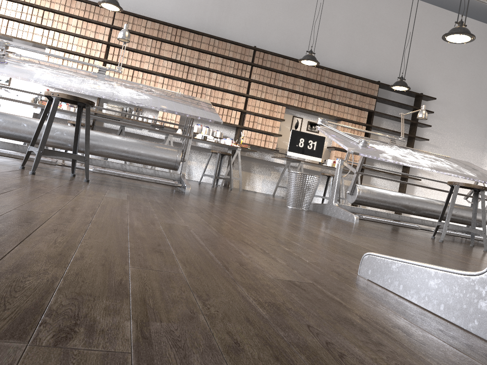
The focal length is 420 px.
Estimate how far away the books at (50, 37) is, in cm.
642.1
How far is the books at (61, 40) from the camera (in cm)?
646.6
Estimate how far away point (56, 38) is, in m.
6.411
